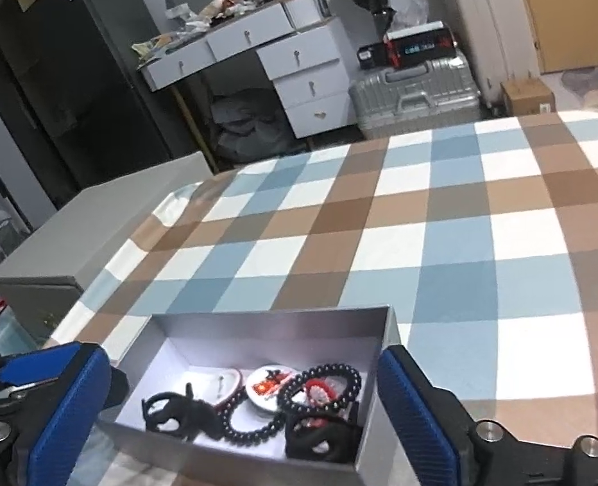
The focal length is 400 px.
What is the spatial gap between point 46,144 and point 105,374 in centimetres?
279.0

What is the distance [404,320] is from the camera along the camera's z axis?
0.916 feet

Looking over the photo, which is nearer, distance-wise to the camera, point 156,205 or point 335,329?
point 335,329

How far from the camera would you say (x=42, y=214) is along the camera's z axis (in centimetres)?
266.7

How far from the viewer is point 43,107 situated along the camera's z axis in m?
2.043

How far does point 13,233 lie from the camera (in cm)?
148.0

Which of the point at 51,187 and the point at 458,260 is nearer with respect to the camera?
the point at 458,260

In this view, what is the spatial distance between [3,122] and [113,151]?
1.104 meters

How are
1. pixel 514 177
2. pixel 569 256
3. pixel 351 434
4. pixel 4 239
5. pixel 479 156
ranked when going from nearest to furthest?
pixel 351 434 < pixel 569 256 < pixel 514 177 < pixel 479 156 < pixel 4 239

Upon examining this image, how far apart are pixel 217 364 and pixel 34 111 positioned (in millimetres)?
2630

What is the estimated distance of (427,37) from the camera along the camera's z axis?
1.200 metres

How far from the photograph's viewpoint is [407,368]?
10.2cm

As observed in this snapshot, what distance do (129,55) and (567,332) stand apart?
2.159 metres

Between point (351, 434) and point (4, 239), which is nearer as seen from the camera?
point (351, 434)

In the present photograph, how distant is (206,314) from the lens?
10.27 inches

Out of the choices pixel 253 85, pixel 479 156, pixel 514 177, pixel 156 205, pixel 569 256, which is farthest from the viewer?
pixel 253 85

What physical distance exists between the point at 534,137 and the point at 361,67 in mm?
1179

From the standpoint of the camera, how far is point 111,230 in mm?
540

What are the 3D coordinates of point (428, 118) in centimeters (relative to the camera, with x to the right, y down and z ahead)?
(47.7, -44.1, 132.6)

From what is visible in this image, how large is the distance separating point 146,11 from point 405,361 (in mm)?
2476

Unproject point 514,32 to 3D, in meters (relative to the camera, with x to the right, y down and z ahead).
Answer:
(0.874, -0.806, 1.226)

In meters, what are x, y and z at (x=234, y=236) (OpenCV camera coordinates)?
(-0.079, -0.008, 0.482)

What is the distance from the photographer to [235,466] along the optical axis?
172mm
